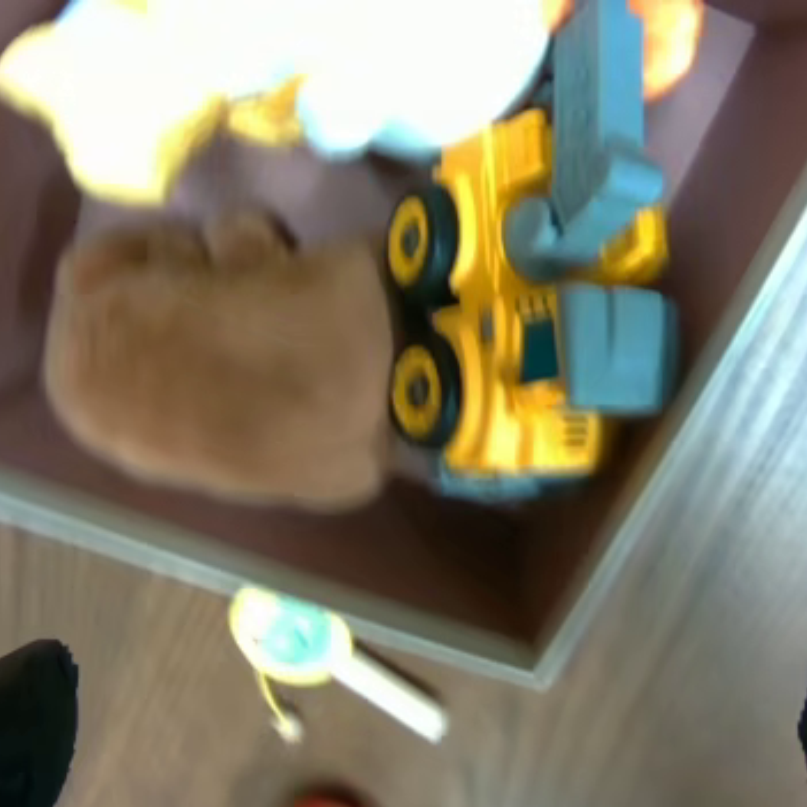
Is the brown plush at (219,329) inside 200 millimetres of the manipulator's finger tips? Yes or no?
yes
